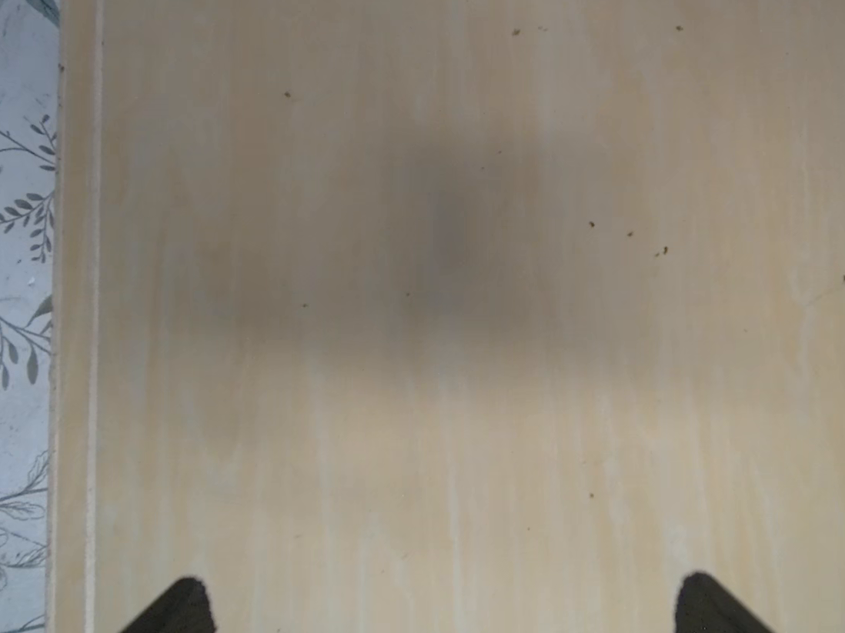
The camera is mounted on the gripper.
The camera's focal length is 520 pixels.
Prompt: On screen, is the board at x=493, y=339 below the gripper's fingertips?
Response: no

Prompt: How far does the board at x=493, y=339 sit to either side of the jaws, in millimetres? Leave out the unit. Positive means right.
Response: +18

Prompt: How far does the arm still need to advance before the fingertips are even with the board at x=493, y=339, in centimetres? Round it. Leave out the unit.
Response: 9

